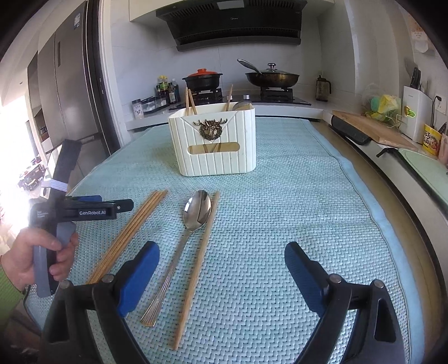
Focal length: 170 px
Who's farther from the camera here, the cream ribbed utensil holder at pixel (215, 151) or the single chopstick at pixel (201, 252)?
the cream ribbed utensil holder
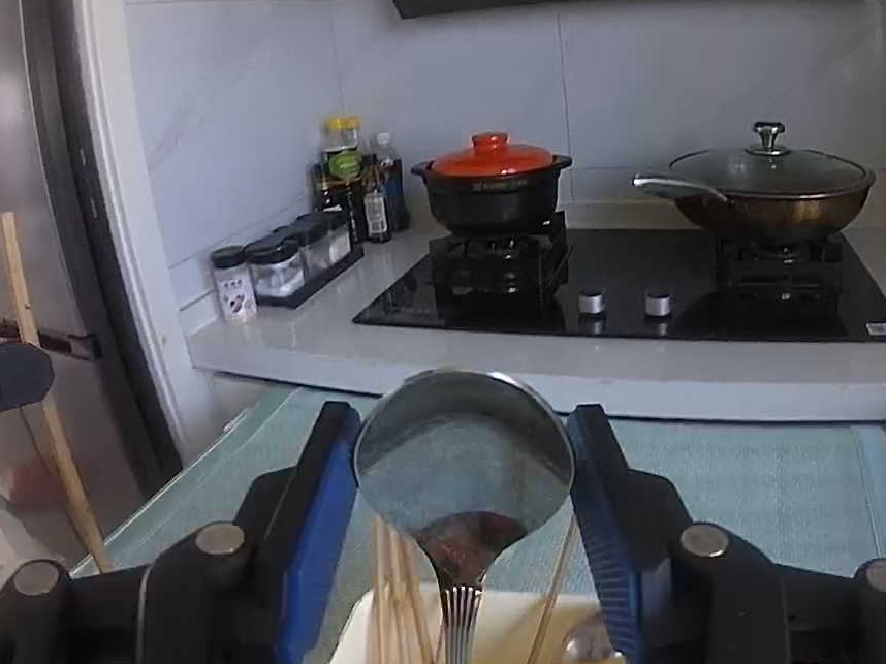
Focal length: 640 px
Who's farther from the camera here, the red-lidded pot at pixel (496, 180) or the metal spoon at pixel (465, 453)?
the red-lidded pot
